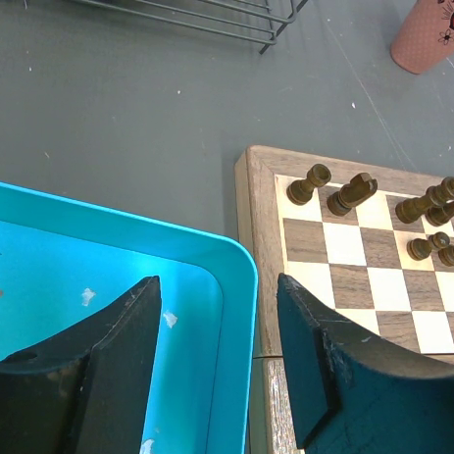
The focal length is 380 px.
Q: Tell me where the dark pawn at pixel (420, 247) is, measured from the fingertips: x, y, z in mm, camera axes x right, y down, z forward.
A: (146, -11, 123)
